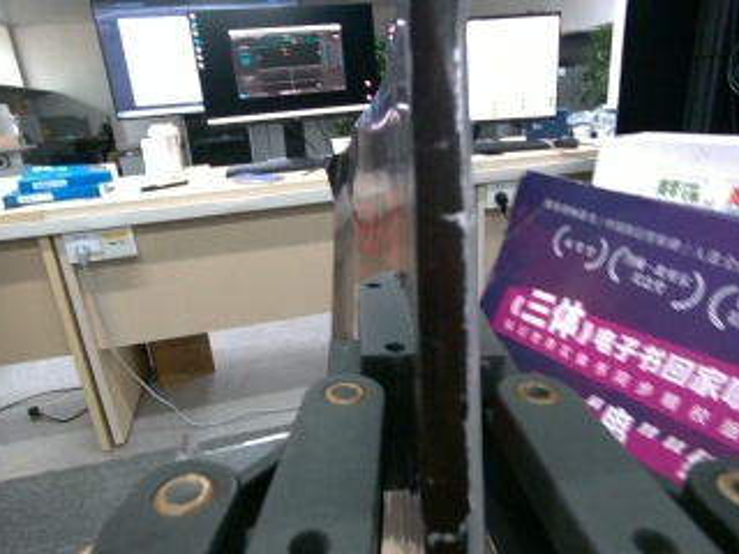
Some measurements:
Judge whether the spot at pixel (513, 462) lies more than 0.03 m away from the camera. Yes.
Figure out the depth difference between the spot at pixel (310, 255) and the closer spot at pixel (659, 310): 1.29 m.
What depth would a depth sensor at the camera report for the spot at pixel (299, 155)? 1.91 m.
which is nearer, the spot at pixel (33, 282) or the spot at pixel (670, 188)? The spot at pixel (670, 188).
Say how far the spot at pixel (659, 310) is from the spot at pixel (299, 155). 1.83 m.
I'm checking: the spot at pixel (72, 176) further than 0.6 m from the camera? Yes.
